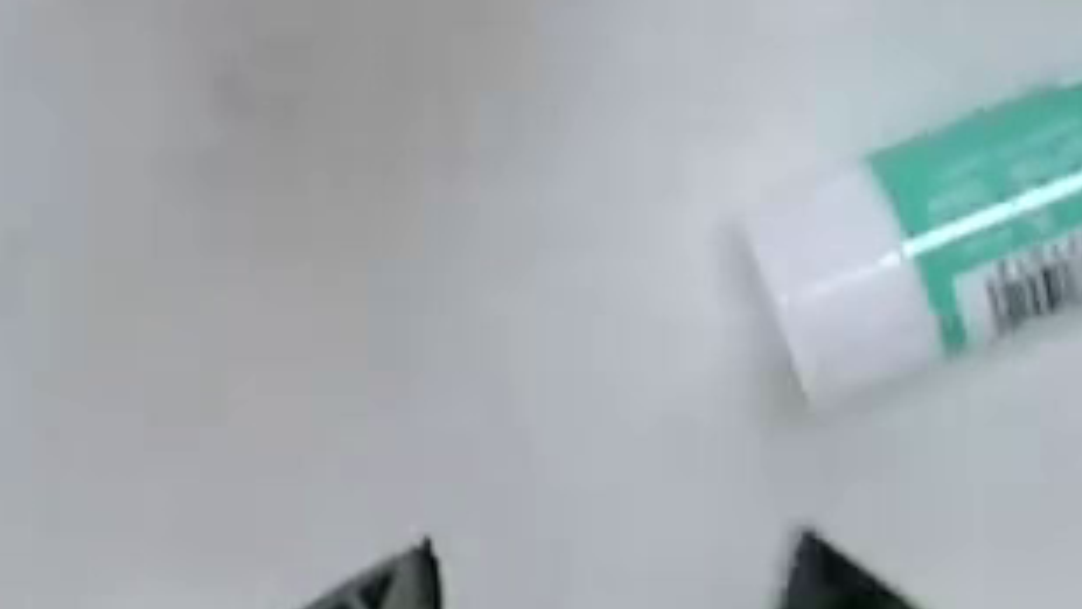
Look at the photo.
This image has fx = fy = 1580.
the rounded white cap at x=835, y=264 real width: 1.3 centimetres.
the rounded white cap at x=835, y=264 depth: 15.0 centimetres.
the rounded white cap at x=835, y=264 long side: 1.9 centimetres.
